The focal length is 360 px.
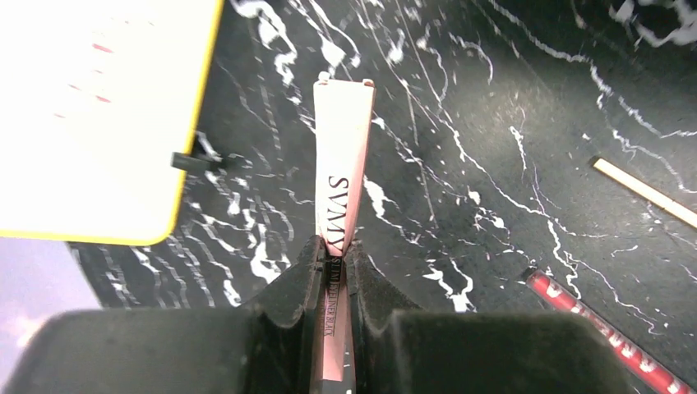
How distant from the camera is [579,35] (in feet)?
0.64

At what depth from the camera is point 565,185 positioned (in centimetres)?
20.9

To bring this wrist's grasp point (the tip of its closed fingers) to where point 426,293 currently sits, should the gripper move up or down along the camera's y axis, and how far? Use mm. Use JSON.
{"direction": "down", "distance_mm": 49}

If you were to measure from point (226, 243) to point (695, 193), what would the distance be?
0.33 meters

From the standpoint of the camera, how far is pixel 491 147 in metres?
0.22

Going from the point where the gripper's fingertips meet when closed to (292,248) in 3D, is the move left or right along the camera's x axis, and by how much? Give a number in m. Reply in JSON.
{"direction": "left", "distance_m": 0.040}

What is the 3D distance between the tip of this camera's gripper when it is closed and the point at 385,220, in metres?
0.12

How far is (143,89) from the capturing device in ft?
0.89

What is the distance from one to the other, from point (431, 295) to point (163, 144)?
0.25 metres

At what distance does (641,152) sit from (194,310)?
0.787 ft

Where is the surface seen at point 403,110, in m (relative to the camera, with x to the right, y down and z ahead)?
(0.042, -0.062, 0.244)

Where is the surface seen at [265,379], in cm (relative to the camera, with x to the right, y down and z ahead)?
(-0.9, 2.1, 4.1)

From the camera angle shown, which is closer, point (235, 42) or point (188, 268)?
point (235, 42)

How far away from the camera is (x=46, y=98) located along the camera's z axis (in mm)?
252

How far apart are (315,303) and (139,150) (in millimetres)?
274

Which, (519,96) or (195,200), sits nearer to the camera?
(519,96)

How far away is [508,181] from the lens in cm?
22.2

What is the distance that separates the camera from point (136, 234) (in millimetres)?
319

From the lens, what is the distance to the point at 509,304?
0.763 feet

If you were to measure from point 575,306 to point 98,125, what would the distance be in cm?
35.4

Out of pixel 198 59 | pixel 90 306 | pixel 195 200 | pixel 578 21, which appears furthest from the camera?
pixel 90 306

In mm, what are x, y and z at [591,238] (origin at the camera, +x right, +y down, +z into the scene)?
(147, 22, 207)

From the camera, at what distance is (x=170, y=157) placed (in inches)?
11.87

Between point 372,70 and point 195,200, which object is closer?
point 372,70

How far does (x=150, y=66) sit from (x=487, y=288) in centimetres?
29.3

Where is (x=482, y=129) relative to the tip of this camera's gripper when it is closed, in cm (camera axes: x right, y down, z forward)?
(9.1, -6.3, 7.4)

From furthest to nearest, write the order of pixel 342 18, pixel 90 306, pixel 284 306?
pixel 90 306 > pixel 342 18 > pixel 284 306
